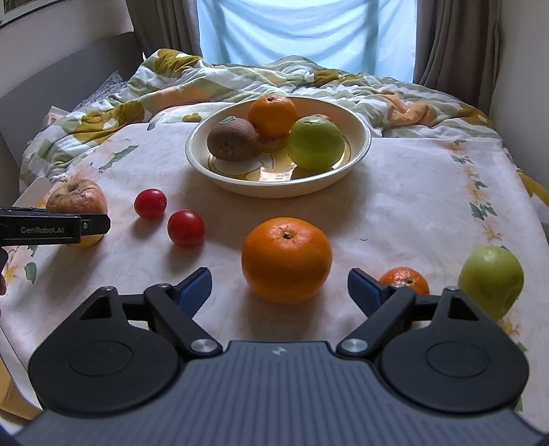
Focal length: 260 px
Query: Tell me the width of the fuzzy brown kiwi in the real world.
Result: 5.3 cm
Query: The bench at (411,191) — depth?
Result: 22.9 cm
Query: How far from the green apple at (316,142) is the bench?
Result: 10.7 cm
